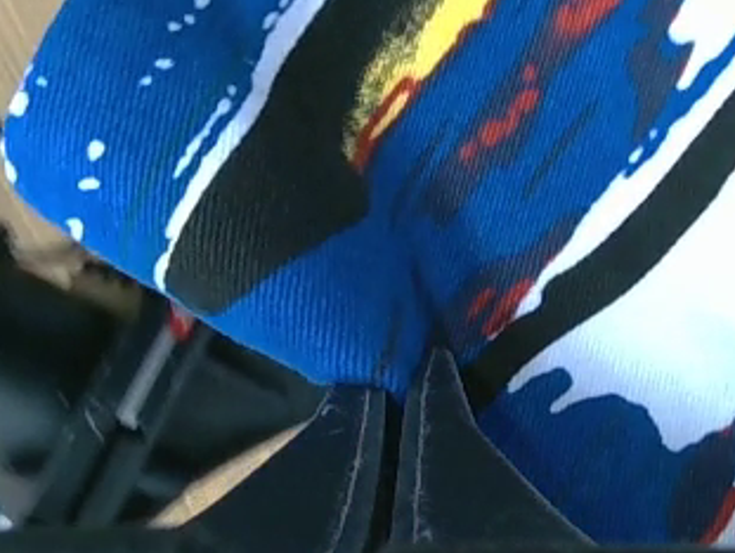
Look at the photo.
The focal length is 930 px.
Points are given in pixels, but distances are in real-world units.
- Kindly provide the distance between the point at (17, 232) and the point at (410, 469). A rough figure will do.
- around 33 cm
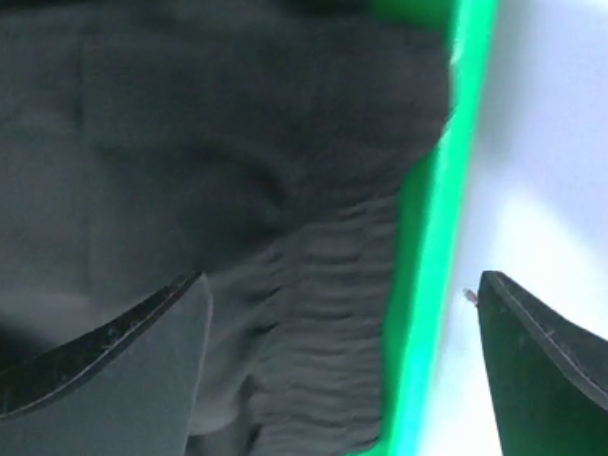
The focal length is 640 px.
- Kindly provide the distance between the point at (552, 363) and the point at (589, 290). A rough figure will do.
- around 9 cm
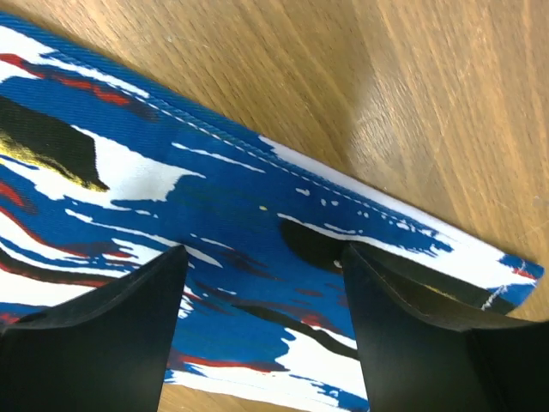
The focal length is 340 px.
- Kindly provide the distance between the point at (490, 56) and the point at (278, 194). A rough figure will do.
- around 9 cm
